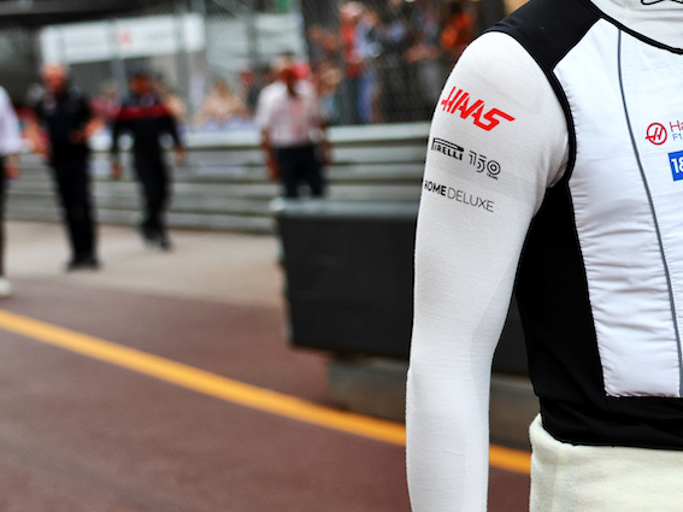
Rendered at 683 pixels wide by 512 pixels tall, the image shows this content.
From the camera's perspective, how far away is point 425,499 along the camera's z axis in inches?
70.6

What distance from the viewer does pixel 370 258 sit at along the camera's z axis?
6.64m

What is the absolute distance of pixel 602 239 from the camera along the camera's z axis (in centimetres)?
181

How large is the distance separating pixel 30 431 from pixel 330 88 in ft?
32.0

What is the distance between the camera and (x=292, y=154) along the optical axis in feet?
44.6

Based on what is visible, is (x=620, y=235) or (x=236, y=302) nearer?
(x=620, y=235)

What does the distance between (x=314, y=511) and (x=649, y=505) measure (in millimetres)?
3733

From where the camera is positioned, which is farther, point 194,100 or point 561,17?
point 194,100

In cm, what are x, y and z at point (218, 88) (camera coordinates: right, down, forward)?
(-169, -230, 2043)

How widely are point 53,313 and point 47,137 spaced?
3.40 meters

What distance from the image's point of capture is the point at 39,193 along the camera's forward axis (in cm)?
2259

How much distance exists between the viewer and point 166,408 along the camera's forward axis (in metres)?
7.50

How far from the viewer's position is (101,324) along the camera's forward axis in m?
10.6

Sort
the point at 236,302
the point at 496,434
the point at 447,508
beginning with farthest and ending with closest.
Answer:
1. the point at 236,302
2. the point at 496,434
3. the point at 447,508

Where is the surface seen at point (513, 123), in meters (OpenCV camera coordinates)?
(0.21, -0.16, 1.77)

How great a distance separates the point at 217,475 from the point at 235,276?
21.5 ft

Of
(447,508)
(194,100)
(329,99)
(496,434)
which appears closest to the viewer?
(447,508)

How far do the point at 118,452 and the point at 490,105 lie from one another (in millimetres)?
5069

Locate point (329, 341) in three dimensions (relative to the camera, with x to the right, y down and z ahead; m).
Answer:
(-0.05, 0.39, 6.95)

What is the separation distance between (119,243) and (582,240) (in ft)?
50.1

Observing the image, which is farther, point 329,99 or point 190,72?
point 190,72

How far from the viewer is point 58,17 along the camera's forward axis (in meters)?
34.1

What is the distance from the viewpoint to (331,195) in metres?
15.2
